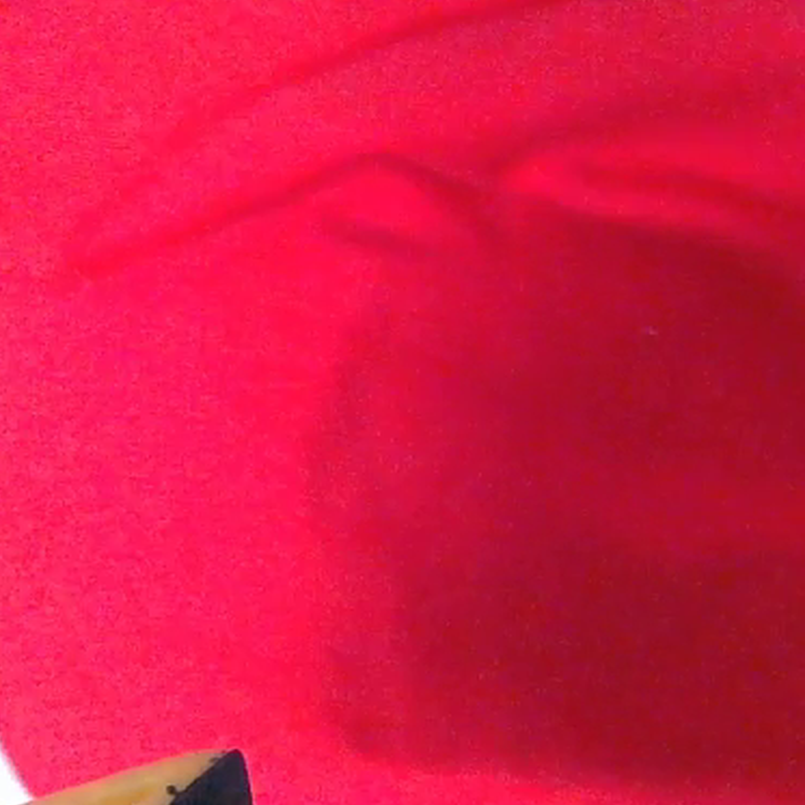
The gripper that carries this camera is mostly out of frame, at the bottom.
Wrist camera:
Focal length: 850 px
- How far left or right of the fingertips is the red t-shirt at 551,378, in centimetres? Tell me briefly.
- 0.3 centimetres to the right.
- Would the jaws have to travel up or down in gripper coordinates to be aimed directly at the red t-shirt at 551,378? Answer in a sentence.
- Go up.
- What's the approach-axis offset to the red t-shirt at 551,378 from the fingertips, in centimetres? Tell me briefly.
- Estimated 5.1 centimetres.
